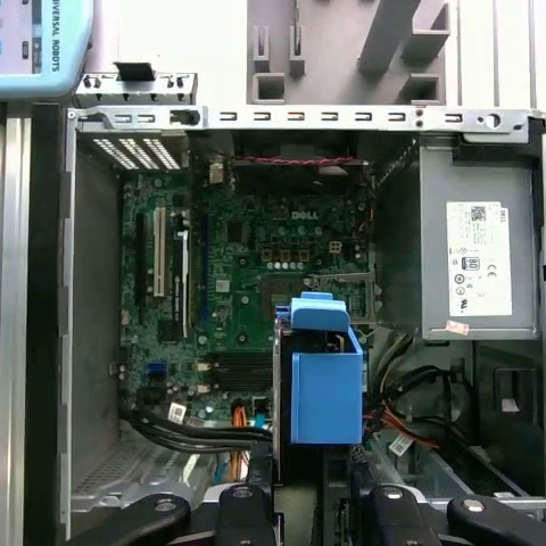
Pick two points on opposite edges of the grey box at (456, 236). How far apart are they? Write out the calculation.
Physical size: about 12.0 cm
Edges: (455, 162), (458, 338)
Apparent size = sqrt((458 - 455)^2 + (338 - 162)^2) = 176 px
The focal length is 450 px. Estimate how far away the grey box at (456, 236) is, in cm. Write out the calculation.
Depth = focal length * physical size / apparent size = 450 * 12.0 / 176 = 30.7 cm
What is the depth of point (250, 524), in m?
0.096
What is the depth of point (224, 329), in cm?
44.0
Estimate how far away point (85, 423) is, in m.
0.360
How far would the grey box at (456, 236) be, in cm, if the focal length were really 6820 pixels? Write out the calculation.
Depth = focal length * physical size / apparent size = 6820 * 12.0 / 176 = 465.0 cm
